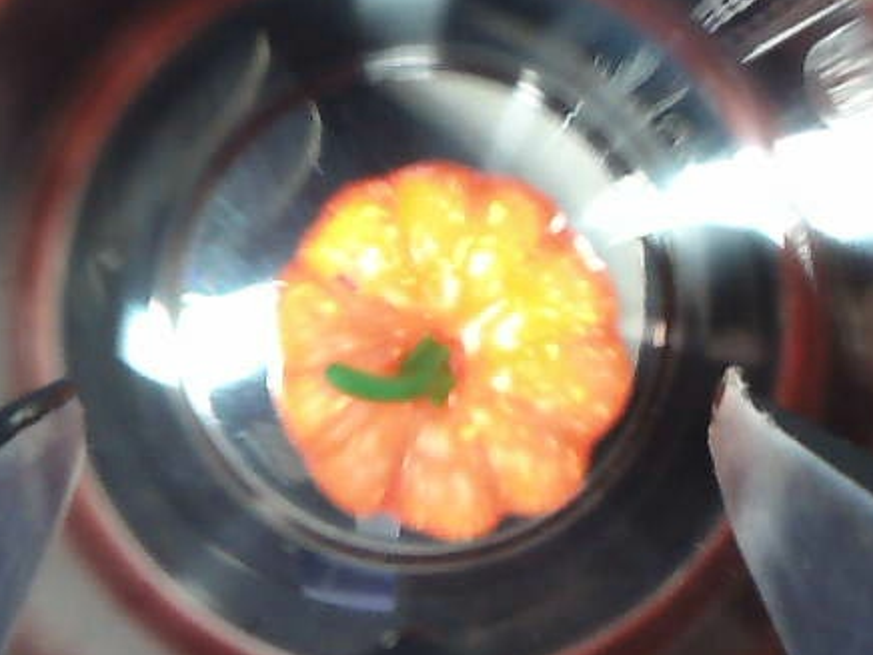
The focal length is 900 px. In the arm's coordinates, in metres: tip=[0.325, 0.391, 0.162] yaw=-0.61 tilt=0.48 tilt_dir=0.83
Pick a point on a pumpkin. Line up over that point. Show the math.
Pumpkin: at (457, 347)
Spot straight below the gripper: (385, 387)
Error right in the image ~ 0.014 m
Error up in the image ~ 0.008 m
Image right, in the arm's axes = (cos(yaw), sin(yaw)) = (cos(-0.61), sin(-0.61)) = (0.820, -0.573)
Image up, in the arm's axes = (-sin(yaw), cos(yaw)) = (0.573, 0.820)
Move = error right * image right + error up * image up = 0.014 * (0.820, -0.573) + 0.008 * (0.573, 0.820) = (0.016, -0.001) m
New position = tip + move = (0.325, 0.391) + (0.016, -0.001) = (0.341, 0.390) m
Length of the move = sqrt(0.016**2 + (-0.001)**2) = 0.016 m
Lined up before the move (within 0.02 m)? 0.016 < 0.02, so yes
